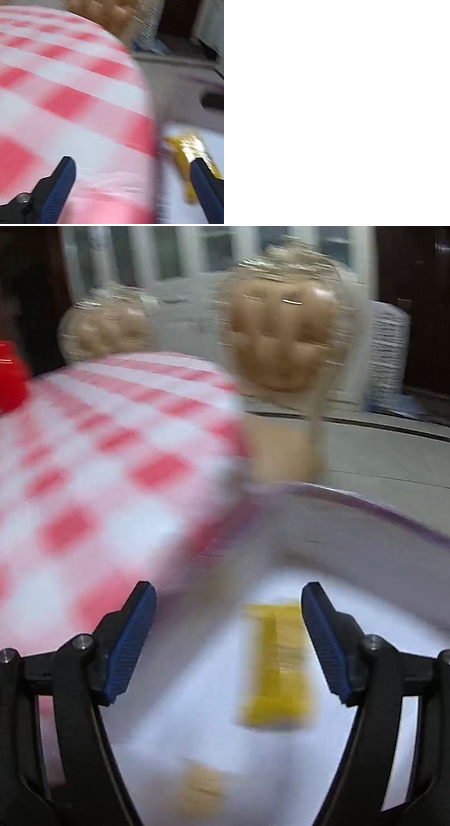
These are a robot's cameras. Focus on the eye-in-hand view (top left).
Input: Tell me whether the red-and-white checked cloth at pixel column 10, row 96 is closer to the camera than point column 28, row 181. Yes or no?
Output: no
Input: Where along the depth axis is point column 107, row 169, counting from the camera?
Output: 16.7 cm
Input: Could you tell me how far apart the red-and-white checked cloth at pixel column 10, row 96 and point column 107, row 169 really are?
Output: 15.9 cm
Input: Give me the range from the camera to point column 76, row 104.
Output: 23.1 cm
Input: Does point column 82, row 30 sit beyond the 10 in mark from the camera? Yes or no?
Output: yes
